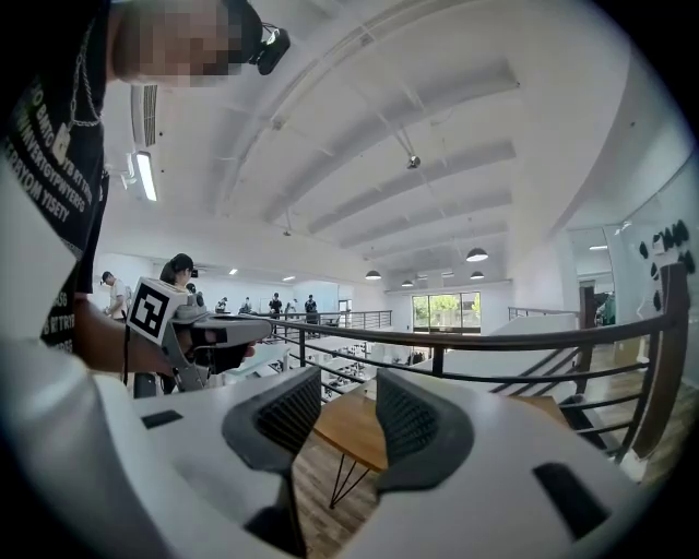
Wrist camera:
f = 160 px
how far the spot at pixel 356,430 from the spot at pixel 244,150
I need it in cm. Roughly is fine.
329 cm.

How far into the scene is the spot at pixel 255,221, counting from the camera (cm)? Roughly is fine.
411 cm.

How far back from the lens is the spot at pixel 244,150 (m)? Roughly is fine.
1.81 m.

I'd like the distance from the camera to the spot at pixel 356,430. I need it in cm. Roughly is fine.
49 cm.

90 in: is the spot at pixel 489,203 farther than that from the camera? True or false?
True.

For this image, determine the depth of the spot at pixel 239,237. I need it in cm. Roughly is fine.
384 cm.

